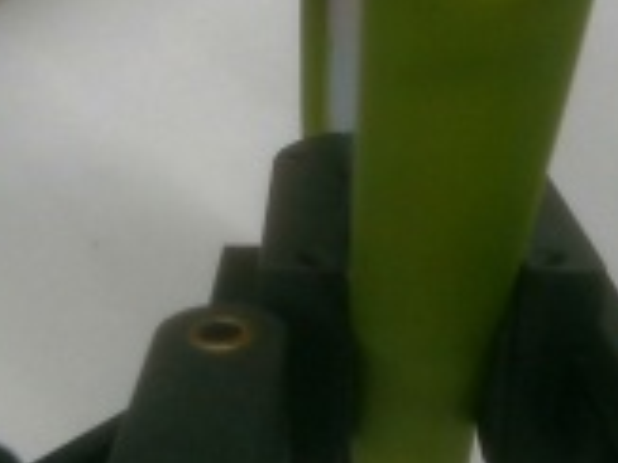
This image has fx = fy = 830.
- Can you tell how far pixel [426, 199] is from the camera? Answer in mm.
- 69 mm
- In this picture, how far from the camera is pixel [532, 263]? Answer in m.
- 0.076 m
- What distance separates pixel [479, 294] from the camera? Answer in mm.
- 75 mm
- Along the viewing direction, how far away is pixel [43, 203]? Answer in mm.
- 239 mm
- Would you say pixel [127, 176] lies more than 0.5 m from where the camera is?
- No
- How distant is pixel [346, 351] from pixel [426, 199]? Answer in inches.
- 0.8 in
